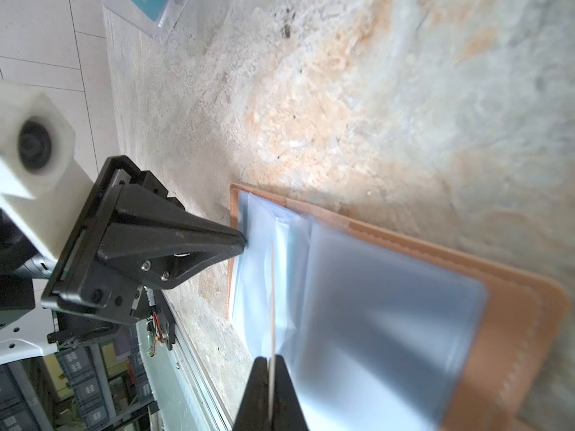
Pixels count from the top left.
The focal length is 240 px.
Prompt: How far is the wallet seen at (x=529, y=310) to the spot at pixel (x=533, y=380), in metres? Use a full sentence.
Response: Measured point to point, the wallet seen at (x=529, y=310) and the spot at pixel (x=533, y=380) are 0.020 m apart.

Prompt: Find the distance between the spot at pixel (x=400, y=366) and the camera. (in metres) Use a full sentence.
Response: Seen from the camera, the spot at pixel (x=400, y=366) lies at a depth of 0.089 m.

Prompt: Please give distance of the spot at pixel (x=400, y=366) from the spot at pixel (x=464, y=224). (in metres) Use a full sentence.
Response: Taking depth into account, the spot at pixel (x=400, y=366) and the spot at pixel (x=464, y=224) are 0.051 m apart.

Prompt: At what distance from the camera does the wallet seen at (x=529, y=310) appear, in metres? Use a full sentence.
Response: Seen from the camera, the wallet seen at (x=529, y=310) lies at a depth of 0.067 m.

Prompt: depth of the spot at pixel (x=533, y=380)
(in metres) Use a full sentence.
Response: The distance from the camera to the spot at pixel (x=533, y=380) is 0.071 m.

